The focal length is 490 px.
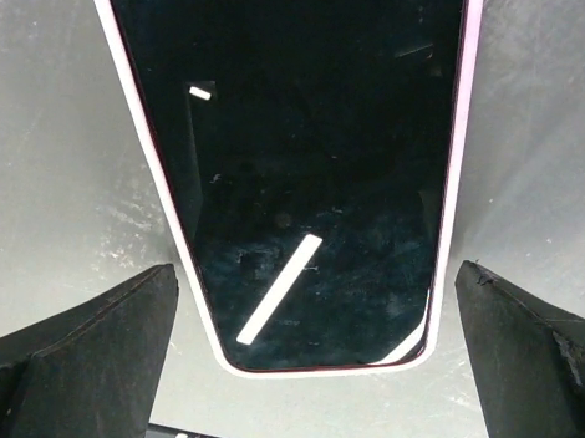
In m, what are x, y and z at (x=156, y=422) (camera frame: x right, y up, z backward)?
(-0.060, -0.091, -0.219)

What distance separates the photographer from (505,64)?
112mm

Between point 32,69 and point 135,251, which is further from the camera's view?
point 135,251

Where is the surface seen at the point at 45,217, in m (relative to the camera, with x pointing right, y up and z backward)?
(-0.071, 0.001, -0.143)

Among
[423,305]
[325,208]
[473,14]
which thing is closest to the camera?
[473,14]

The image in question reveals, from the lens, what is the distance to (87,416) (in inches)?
3.75

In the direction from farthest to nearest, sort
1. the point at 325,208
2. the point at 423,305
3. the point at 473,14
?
the point at 423,305 > the point at 325,208 > the point at 473,14

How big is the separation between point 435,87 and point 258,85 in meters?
0.04

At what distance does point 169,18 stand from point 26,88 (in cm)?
4.2

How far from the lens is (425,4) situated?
0.328 feet

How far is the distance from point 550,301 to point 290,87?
0.12 m

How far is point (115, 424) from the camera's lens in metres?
0.11

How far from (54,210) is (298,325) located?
0.272 feet

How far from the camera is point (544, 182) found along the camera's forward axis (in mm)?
134

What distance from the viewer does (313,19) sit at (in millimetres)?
102

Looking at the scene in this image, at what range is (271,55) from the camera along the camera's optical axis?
0.11 meters

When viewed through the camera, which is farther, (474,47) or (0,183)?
(0,183)

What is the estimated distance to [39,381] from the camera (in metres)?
0.08

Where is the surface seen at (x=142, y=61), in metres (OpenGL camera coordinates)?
(-0.033, 0.035, -0.109)

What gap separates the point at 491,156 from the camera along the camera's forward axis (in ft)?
0.42

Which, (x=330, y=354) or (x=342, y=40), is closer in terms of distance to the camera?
(x=342, y=40)

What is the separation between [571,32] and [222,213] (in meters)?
0.10

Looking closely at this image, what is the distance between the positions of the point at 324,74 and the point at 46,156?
0.250 feet
